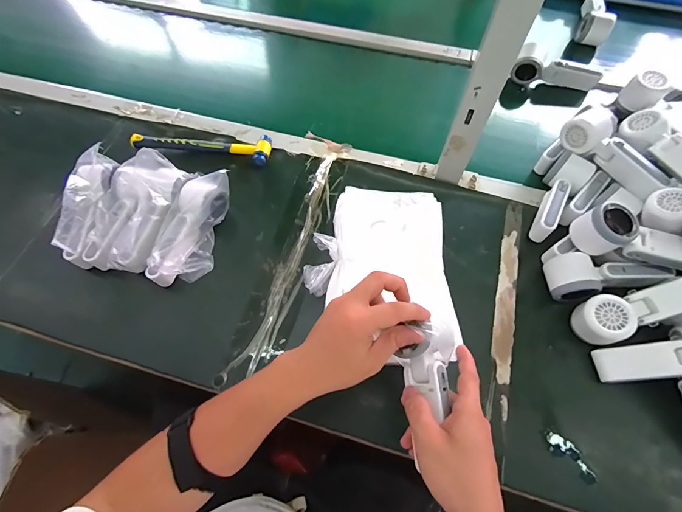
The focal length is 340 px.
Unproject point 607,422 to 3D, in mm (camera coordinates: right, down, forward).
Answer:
(333, 208, 430)

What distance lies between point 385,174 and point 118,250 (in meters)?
0.41

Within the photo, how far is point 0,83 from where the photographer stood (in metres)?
0.74

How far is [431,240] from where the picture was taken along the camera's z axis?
1.567 feet

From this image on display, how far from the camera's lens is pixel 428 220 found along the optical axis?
1.598 feet

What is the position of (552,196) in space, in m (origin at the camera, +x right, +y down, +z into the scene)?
(0.321, -0.091, 0.522)

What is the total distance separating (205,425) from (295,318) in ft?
0.60

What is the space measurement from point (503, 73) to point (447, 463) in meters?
0.41

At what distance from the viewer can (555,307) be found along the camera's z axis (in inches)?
19.59

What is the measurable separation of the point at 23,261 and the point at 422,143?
2.289 ft

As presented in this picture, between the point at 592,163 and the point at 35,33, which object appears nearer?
the point at 592,163

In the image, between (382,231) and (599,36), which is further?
(599,36)

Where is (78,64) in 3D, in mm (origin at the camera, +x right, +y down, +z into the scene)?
(-1025, -745, 1340)

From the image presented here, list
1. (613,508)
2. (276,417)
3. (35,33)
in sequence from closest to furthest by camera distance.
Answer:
(276,417)
(613,508)
(35,33)

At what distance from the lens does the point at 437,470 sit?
292 millimetres

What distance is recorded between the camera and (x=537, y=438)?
42.3cm

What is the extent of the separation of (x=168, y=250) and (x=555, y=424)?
0.56 metres

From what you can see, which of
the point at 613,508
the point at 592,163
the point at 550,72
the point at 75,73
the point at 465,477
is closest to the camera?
the point at 465,477

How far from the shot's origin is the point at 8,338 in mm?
1113

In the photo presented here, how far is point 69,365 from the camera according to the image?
1.15 metres

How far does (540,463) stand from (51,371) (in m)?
1.41

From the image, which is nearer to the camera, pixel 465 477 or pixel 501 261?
pixel 465 477

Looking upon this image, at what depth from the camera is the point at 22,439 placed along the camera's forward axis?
0.62 metres
